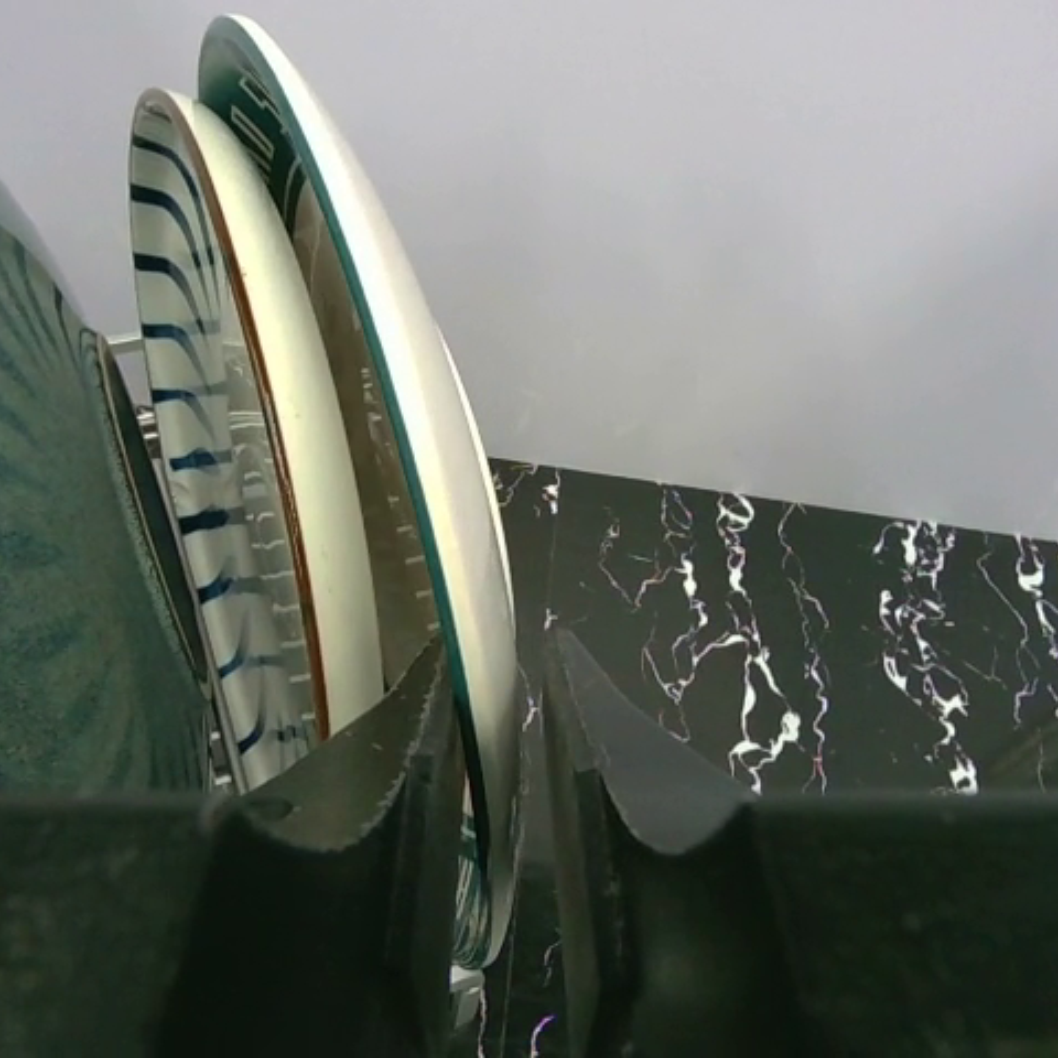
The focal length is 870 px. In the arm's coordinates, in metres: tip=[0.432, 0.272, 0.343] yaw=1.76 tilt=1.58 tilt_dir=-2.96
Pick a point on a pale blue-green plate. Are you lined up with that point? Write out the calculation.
Pale blue-green plate: pixel (441, 439)
Where the gripper would land, going straight down: (503, 650)
Error right in the image ~ -0.011 m
Error up in the image ~ 0.004 m
Image right, in the arm's axes = (cos(yaw), sin(yaw)) = (cos(1.76), sin(1.76)) = (-0.188, 0.982)
Image up, in the arm's axes = (-sin(yaw), cos(yaw)) = (-0.982, -0.188)
Move = error right * image right + error up * image up = -0.011 * (-0.188, 0.982) + 0.004 * (-0.982, -0.188) = (-0.002, -0.012) m
New position = tip + move = (0.432, 0.272) + (-0.002, -0.012) = (0.430, 0.260) m
Length of the move = sqrt((-0.002)**2 + (-0.012)**2) = 0.012 m
Lined up (within 0.02 m)? 0.012 < 0.02, so yes
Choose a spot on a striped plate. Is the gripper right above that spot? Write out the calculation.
Striped plate: pixel (217, 439)
Where the gripper would land, going straight down: (503, 650)
Error right in the image ~ -0.088 m
Error up in the image ~ 0.127 m
Image right, in the arm's axes = (cos(yaw), sin(yaw)) = (cos(1.76), sin(1.76)) = (-0.188, 0.982)
Image up, in the arm's axes = (-sin(yaw), cos(yaw)) = (-0.982, -0.188)
Move = error right * image right + error up * image up = -0.088 * (-0.188, 0.982) + 0.127 * (-0.982, -0.188) = (-0.108, -0.110) m
New position = tip + move = (0.432, 0.272) + (-0.108, -0.110) = (0.324, 0.162) m
Length of the move = sqrt((-0.108)**2 + (-0.110)**2) = 0.154 m
Lined up (within 0.02 m)? 0.154 >= 0.02, so no
